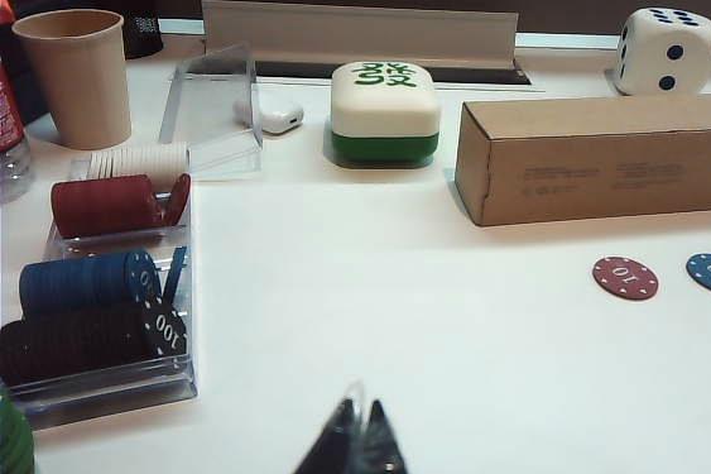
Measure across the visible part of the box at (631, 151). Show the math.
Physical span ≈ 9.0 cm
Edge pixels: (629, 96), (634, 215)
Apparent span = sqrt((634 - 629)^2 + (215 - 96)^2) = 119 px
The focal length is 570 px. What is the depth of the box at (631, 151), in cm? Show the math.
Depth = focal length * physical span / apparent span = 570 * 9.0 / 119 = 43.1 cm
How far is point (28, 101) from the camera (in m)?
0.47
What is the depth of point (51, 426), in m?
0.25
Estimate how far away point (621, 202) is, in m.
0.41
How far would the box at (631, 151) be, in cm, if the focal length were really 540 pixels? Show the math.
Depth = focal length * physical span / apparent span = 540 * 9.0 / 119 = 40.8 cm
